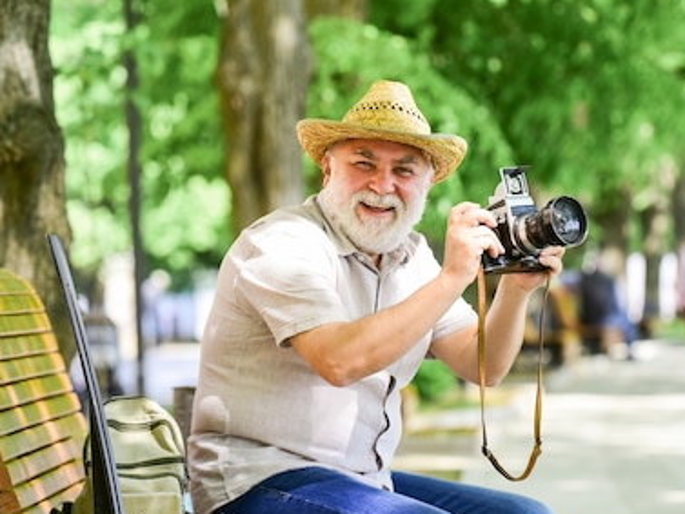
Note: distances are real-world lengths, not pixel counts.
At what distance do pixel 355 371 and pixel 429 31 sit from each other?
1646cm

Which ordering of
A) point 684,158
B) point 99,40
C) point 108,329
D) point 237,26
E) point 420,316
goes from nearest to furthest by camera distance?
point 420,316 < point 99,40 < point 237,26 < point 108,329 < point 684,158

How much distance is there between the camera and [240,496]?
4555mm

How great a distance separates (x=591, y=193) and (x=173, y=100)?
5292 mm

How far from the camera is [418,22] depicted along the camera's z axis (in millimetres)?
20268

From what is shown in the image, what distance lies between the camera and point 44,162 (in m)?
7.07

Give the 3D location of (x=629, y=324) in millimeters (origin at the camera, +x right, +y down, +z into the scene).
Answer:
(4483, 1049, 30656)

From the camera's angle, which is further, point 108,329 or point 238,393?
point 108,329

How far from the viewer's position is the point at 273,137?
534 inches

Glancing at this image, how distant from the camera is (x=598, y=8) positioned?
65.3 ft

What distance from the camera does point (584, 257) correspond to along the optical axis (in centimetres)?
4715

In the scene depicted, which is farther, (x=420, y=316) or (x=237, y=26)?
(x=237, y=26)

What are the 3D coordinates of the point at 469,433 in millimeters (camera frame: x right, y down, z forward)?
(880, 1220, 13611)

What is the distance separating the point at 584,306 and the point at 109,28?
21.0m

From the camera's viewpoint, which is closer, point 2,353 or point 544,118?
point 2,353

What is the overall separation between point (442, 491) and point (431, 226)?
40.8 ft

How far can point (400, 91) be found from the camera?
4.93 m

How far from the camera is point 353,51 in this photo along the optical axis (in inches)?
588

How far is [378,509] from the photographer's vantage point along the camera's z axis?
4362 mm

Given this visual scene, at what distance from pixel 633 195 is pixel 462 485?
39659 millimetres

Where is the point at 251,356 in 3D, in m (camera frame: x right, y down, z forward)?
(-0.21, 0.24, 4.65)

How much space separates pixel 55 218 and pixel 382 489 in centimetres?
301

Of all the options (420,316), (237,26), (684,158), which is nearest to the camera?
(420,316)
